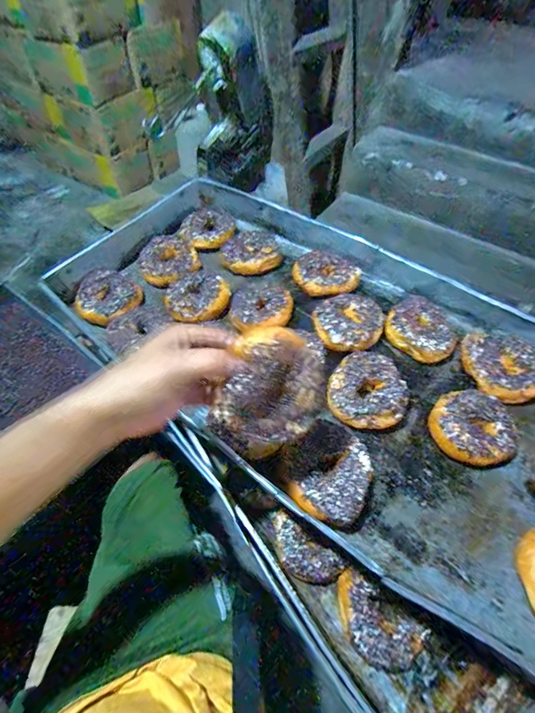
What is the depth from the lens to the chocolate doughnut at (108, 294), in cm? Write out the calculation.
Edge pixels: (76, 312), (131, 278)
Actual span parallel to the image plane ≈ 10.5 cm
Apparent span = √((131 - 76)² + (312 - 278)²) = 65 px
Focal length ≈ 360 px
Depth = focal length × actual span / apparent span = 360 × 10.5 / 65 = 58.2 cm
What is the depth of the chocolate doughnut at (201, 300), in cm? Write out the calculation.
Edge pixels: (163, 296), (231, 296)
Actual span parallel to the image plane ≈ 10.5 cm
Apparent span = 231 - 163 = 68 px
Depth = focal length × actual span / apparent span = 360 × 10.5 / 68 = 55.6 cm
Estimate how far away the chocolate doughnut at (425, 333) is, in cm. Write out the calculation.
Edge pixels: (390, 309), (453, 352)
Actual span parallel to the image plane ≈ 10.9 cm
Apparent span = √((453 - 390)² + (352 - 309)²) = 76 px
Depth = focal length × actual span / apparent span = 360 × 10.9 / 76 = 51.6 cm
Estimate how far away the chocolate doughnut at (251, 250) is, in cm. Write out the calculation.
Edge pixels: (220, 254), (282, 254)
Actual span parallel to the image plane ≈ 10.9 cm
Apparent span = 282 - 220 = 62 px
Depth = focal length × actual span / apparent span = 360 × 10.9 / 62 = 63.3 cm
